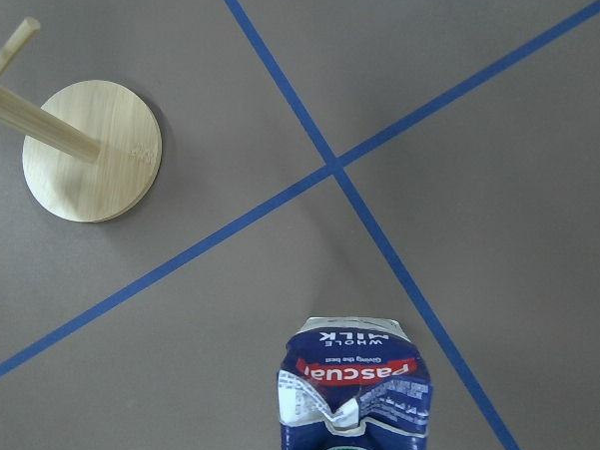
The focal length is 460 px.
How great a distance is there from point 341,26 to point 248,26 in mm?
83

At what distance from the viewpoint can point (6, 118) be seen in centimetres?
30.0

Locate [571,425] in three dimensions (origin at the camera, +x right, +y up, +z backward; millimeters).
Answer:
(204, -151, -346)

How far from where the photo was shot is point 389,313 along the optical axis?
37.1 cm

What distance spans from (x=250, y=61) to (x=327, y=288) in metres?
0.209

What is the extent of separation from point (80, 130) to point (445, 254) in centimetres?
32.8

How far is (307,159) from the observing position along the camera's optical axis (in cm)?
39.3

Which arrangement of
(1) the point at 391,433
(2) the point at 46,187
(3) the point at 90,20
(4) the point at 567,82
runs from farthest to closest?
1. (3) the point at 90,20
2. (2) the point at 46,187
3. (4) the point at 567,82
4. (1) the point at 391,433

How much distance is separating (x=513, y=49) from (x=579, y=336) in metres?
0.235

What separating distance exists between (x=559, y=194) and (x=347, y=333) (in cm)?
22.9

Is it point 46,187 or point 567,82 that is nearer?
point 567,82

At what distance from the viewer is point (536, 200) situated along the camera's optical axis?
0.368m

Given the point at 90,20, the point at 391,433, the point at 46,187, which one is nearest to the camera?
the point at 391,433

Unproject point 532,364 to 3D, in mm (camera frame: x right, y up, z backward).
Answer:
(178, -107, -354)

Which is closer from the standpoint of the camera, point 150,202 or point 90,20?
point 150,202

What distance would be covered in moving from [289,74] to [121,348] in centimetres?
27.6

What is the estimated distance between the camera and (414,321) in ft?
1.207

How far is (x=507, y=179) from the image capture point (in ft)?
1.223

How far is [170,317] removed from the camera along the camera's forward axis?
39.1 centimetres

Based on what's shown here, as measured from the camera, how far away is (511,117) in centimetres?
37.8

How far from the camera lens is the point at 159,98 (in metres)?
0.415

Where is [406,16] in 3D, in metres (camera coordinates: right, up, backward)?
(0.091, 0.177, -0.398)

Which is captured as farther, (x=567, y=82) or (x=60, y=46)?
(x=60, y=46)
